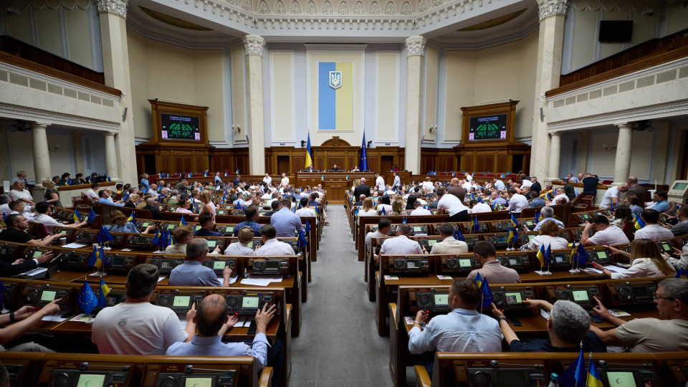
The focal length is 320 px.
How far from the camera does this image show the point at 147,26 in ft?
55.7

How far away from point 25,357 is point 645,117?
521 inches

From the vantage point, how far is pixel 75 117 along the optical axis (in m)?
10.5

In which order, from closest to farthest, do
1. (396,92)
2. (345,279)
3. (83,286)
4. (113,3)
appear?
(83,286) < (345,279) < (113,3) < (396,92)

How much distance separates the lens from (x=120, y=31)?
12.3m

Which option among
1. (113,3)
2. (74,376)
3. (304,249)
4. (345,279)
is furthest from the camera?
(113,3)

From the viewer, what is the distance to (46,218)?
5449mm

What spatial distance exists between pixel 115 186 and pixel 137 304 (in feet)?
40.7

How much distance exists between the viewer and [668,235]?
14.0ft

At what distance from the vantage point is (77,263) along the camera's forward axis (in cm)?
392

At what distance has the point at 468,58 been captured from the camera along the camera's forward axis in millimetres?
18750

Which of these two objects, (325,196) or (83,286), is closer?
(83,286)

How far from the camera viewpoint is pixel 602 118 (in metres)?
10.5

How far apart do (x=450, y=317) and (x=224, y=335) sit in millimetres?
1760

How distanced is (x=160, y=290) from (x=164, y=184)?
32.9ft

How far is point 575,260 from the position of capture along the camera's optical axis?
3961 mm

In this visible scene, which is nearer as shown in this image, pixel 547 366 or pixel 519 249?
pixel 547 366

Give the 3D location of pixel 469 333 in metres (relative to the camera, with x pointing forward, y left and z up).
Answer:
(2.16, -0.85, -0.96)

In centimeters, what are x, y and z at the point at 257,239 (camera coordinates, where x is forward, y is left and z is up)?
(474, 130, -69)

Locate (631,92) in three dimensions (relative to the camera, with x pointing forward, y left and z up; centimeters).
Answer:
(939, -854, 302)

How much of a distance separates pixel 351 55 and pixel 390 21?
2761 millimetres

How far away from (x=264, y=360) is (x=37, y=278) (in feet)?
10.9

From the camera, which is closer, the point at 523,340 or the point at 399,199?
the point at 523,340
